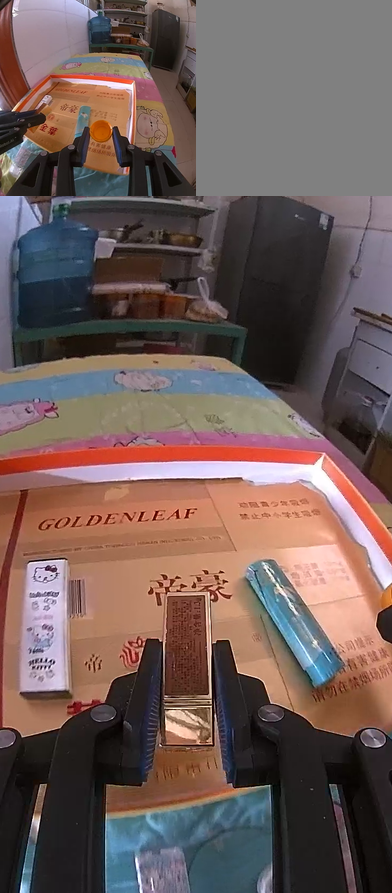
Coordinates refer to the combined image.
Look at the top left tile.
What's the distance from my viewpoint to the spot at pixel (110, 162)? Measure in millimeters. 121 mm
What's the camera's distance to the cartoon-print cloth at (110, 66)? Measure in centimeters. 41.2 cm
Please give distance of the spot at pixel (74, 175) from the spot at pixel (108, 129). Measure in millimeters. 97 mm
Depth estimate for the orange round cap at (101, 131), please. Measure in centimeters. 11.9 cm
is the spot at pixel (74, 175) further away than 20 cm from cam no
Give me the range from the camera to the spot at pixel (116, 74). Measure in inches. 13.7 in
